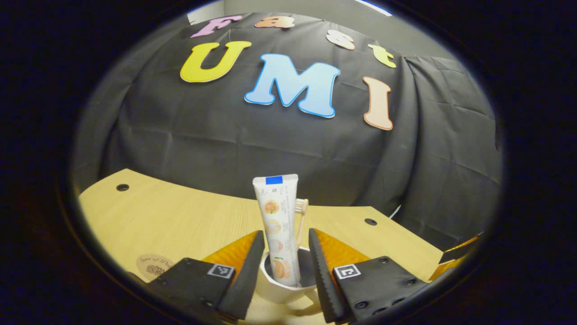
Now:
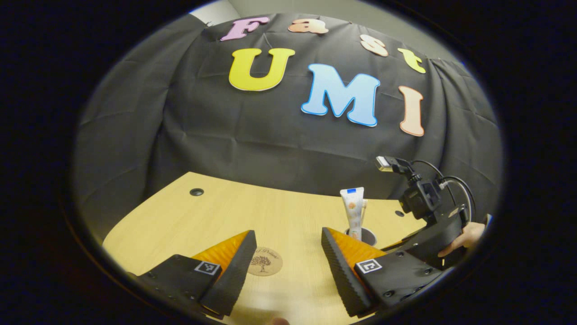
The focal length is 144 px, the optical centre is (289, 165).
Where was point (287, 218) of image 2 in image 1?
[206, 226]
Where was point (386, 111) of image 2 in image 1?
[347, 102]
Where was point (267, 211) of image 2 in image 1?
[183, 215]
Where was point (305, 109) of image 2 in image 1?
[249, 98]
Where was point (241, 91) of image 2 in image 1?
[188, 83]
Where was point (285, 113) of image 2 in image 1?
[228, 104]
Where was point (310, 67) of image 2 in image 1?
[263, 56]
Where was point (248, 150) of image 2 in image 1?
[183, 146]
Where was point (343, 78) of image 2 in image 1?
[298, 66]
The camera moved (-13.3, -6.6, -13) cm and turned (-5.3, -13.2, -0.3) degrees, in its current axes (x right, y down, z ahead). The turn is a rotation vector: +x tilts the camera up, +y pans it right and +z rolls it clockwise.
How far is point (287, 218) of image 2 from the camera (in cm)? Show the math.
Same point in image 1: (206, 226)
Lens distortion: too large to triangulate
Estimated depth ≈ 48.3 cm
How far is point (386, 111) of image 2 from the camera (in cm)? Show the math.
Same point in image 1: (347, 102)
Lens distortion: too large to triangulate
Estimated depth ≈ 65.8 cm
